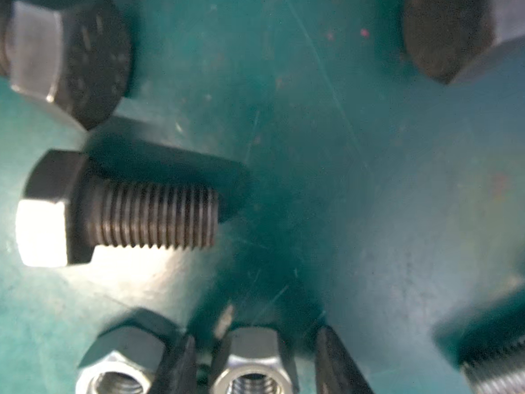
Question: how far from the silver nut seen at (253, 389) are the gripper tips right now
Use m.
Answer: 0.006 m

